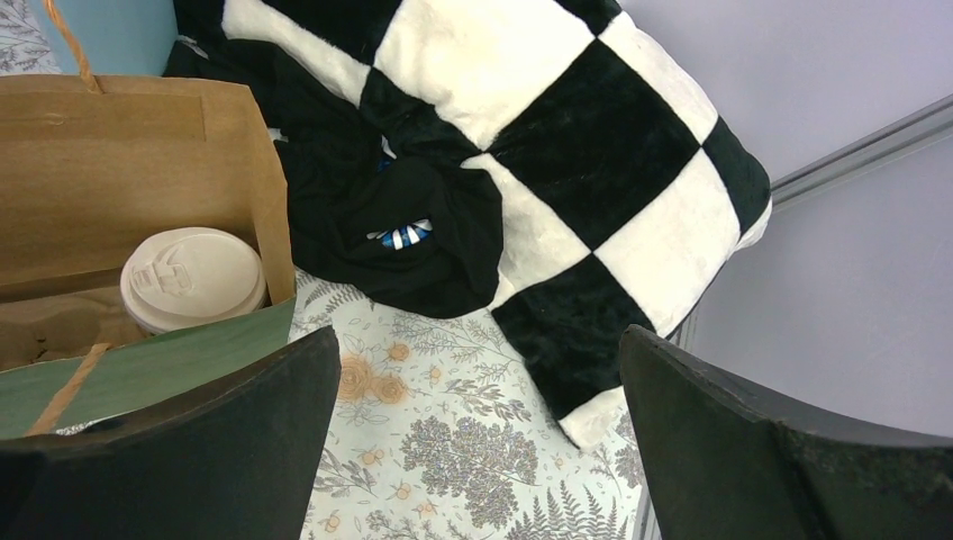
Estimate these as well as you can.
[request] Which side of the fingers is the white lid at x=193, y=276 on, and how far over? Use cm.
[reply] left by 19.6cm
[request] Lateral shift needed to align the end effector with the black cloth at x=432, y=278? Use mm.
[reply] left by 47mm
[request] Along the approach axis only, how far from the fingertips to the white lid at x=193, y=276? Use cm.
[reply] about 13.0cm
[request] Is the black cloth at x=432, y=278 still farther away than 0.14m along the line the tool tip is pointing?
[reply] yes
